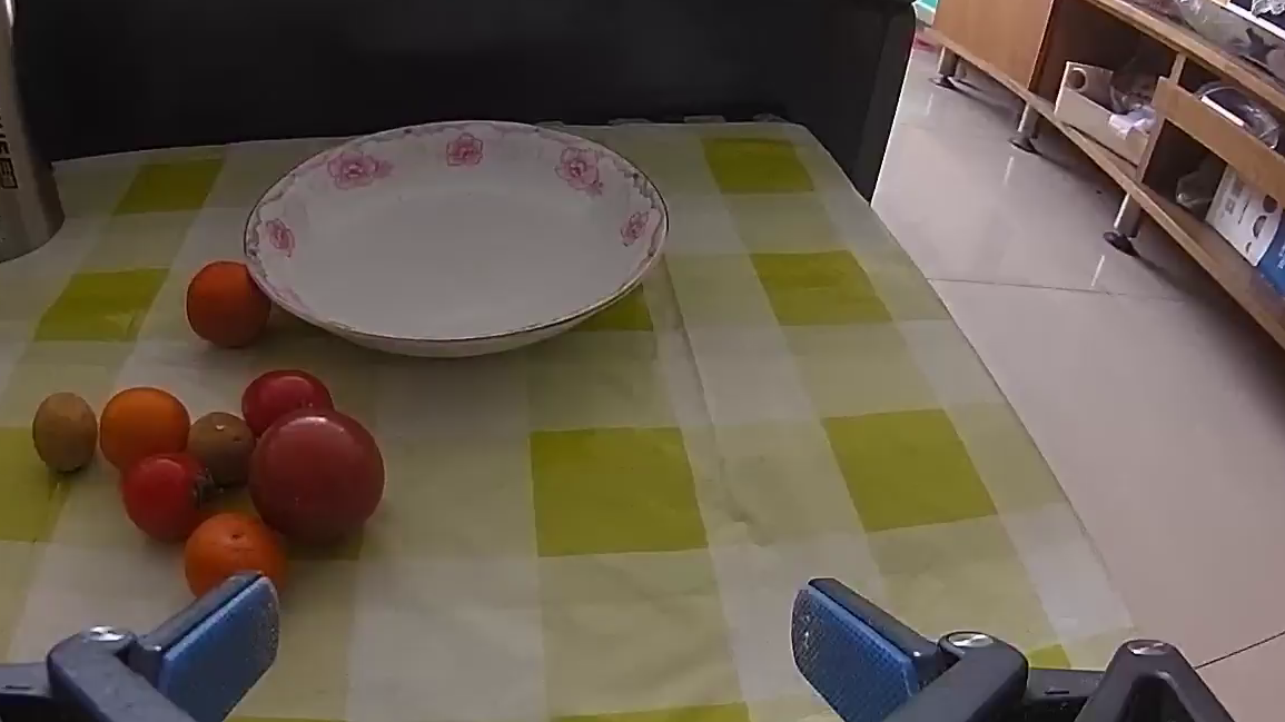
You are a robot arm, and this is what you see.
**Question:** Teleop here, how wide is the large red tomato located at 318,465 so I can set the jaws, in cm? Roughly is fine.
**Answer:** 4 cm

